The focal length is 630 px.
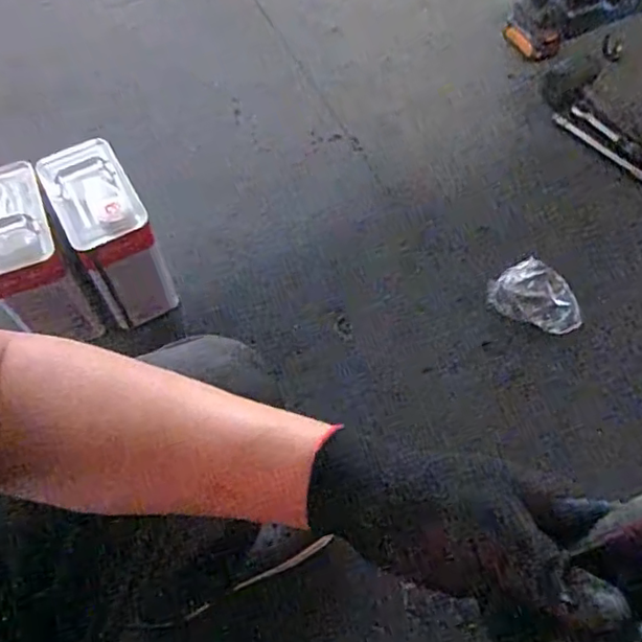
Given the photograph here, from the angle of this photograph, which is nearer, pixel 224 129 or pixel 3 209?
pixel 3 209

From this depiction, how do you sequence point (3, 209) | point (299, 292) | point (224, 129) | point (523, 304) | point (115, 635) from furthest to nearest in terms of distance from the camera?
point (224, 129) → point (299, 292) → point (523, 304) → point (3, 209) → point (115, 635)

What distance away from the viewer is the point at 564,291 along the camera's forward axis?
3.500 feet

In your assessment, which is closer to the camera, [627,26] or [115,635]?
[115,635]

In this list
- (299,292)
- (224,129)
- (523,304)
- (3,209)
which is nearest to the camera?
(3,209)

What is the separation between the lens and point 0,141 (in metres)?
1.505

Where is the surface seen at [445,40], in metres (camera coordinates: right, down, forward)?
(0.280, -0.628, 1.401)

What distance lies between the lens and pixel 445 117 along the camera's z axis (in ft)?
4.403

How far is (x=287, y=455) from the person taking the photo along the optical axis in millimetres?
326

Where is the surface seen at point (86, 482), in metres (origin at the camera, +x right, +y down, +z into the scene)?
(-0.132, 0.091, 0.353)

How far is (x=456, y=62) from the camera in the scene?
54.82 inches

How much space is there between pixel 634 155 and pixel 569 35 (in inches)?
12.98

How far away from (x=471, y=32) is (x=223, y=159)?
61.7 cm

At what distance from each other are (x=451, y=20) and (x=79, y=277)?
102.2 centimetres

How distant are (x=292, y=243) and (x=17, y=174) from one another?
0.501 m

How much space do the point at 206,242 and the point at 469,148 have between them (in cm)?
57.2

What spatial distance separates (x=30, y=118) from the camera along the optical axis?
1473 mm

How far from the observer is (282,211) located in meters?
1.246

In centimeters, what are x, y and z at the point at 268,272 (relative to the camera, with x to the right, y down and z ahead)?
(-10.2, -9.4, 121.3)

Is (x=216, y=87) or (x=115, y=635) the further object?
(x=216, y=87)

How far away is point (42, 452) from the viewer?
0.344 m

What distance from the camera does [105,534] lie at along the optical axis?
392mm

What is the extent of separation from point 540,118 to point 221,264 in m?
0.715
